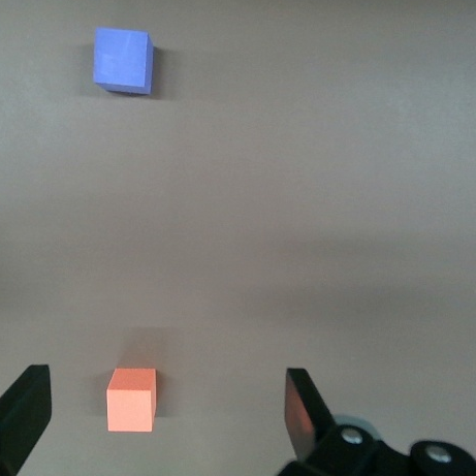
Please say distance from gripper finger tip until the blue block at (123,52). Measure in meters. 0.405 m
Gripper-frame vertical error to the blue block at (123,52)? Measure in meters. up by 0.229 m
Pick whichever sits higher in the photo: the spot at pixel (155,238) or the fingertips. the spot at pixel (155,238)
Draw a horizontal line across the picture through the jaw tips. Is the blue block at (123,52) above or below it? above
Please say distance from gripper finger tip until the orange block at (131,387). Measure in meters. 0.421 m
